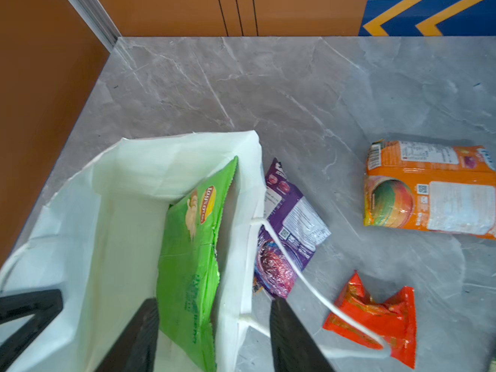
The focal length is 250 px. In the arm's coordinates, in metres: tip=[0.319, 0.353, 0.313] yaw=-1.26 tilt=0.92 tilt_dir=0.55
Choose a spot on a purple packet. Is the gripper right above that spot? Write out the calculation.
Purple packet: pixel (295, 221)
Spot straight below the gripper: (273, 293)
Gap right in the picture ≈ 0.041 m
Gap up in the picture ≈ 0.086 m
Picture right, in the arm's axes = (cos(yaw), sin(yaw)) = (cos(-1.26), sin(-1.26)) = (0.306, -0.952)
Picture up, in the arm's axes = (-sin(yaw), cos(yaw)) = (0.952, 0.306)
Move = gap right * picture right + gap up * picture up = 0.041 * (0.306, -0.952) + 0.086 * (0.952, 0.306) = (0.094, -0.013) m
New position = tip + move = (0.319, 0.353) + (0.094, -0.013) = (0.413, 0.340) m
Length of the move = sqrt(0.094^2 + (-0.013)^2) = 0.095 m
Lined up (within 0.02 m)? 0.095 >= 0.02, so no
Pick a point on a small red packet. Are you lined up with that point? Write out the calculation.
Small red packet: pixel (390, 317)
Spot straight below the gripper: (273, 293)
Gap right in the picture ≈ 0.130 m
Gap up in the picture ≈ -0.023 m
Picture right, in the arm's axes = (cos(yaw), sin(yaw)) = (cos(-1.26), sin(-1.26)) = (0.306, -0.952)
Picture up, in the arm's axes = (-sin(yaw), cos(yaw)) = (0.952, 0.306)
Move = gap right * picture right + gap up * picture up = 0.130 * (0.306, -0.952) + (-0.023) * (0.952, 0.306) = (0.018, -0.131) m
New position = tip + move = (0.319, 0.353) + (0.018, -0.131) = (0.337, 0.222) m
Length of the move = sqrt(0.018^2 + (-0.131)^2) = 0.132 m
Lined up (within 0.02 m)? 0.132 >= 0.02, so no
